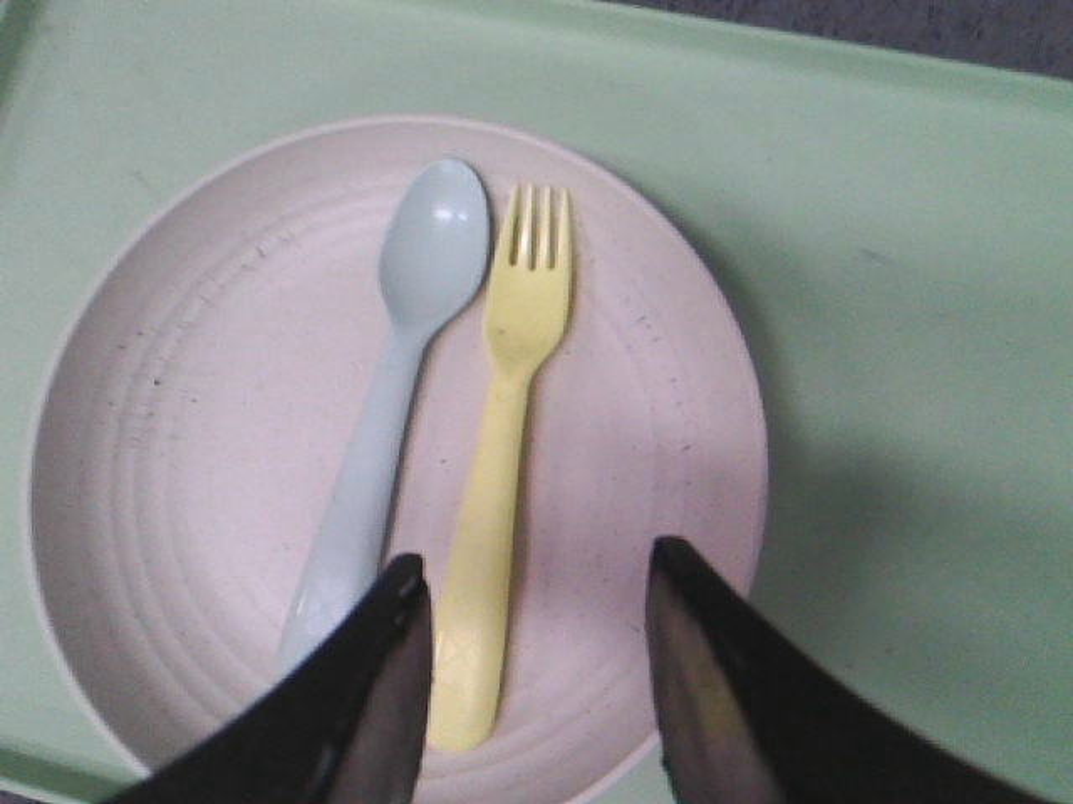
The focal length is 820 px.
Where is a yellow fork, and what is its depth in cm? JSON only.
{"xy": [527, 305], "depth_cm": 24.4}
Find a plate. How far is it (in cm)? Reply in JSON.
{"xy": [210, 381], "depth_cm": 25.3}
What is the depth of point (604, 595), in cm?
23.6
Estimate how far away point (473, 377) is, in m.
0.250
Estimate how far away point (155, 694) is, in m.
0.224
